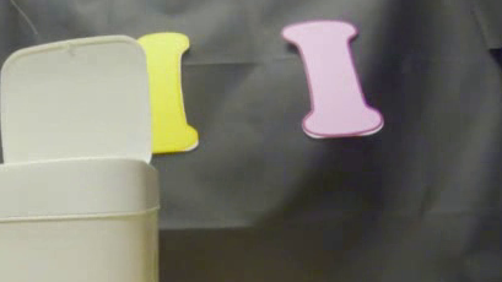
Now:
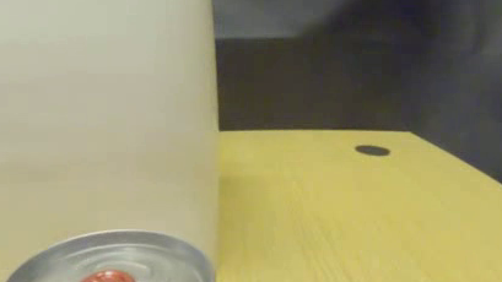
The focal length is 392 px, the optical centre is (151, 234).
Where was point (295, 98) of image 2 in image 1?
[249, 279]
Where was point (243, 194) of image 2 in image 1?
out of view
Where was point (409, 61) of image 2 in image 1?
[356, 235]
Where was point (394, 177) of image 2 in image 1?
out of view
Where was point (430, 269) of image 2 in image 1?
out of view
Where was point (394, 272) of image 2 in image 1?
out of view
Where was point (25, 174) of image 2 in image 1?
out of view
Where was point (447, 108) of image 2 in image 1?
[393, 273]
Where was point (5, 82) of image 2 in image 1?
out of view
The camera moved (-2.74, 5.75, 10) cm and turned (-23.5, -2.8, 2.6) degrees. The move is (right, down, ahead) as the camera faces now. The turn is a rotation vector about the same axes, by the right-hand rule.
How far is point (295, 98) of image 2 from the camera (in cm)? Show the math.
In image 1: (249, 279)
Lens distortion: too large to triangulate
Estimated depth ≈ 62.8 cm
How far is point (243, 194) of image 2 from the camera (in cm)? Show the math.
In image 1: out of view, so can't triangulate
Estimated depth ≈ 41.9 cm
